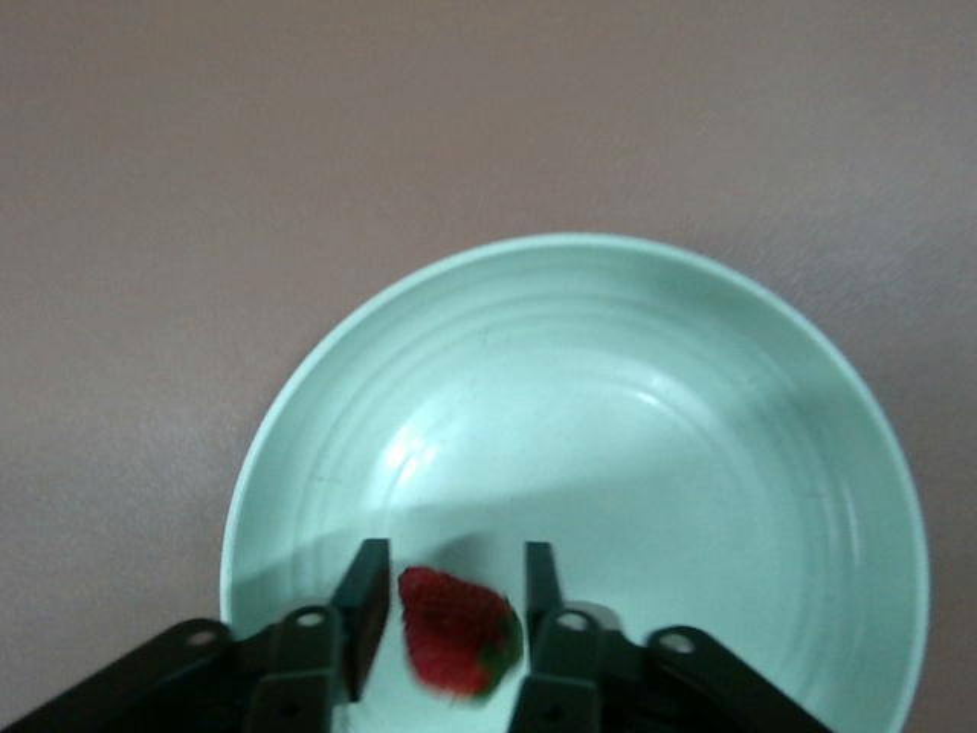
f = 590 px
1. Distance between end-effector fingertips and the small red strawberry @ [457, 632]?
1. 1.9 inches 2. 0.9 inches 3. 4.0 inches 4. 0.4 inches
2
